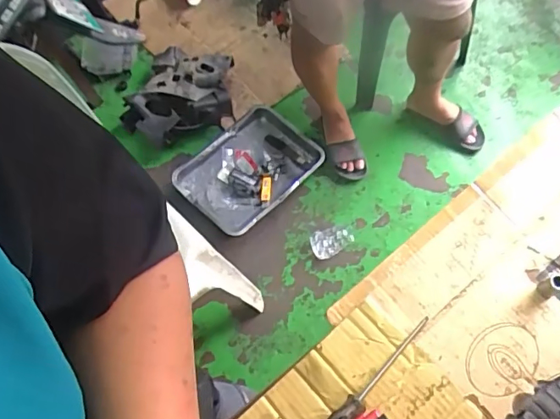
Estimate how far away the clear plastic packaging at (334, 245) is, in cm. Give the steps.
Opposite edges: (311, 247), (353, 236)
Actual size: about 12.9 cm
Size in pixels = sqrt((353 - 311)^2 + (247 - 236)^2) = 43 px
Focal length: about 500 px
Depth = focal length * actual size / size in pixels = 500 * 12.9 / 43 = 150.0 cm
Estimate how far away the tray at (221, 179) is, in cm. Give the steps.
Opposite edges: (199, 210), (296, 129)
Actual size: about 39.3 cm
Size in pixels = sqrt((296 - 199)^2 + (210 - 129)^2) = 126 px
Depth = focal length * actual size / size in pixels = 500 * 39.3 / 126 = 156.0 cm
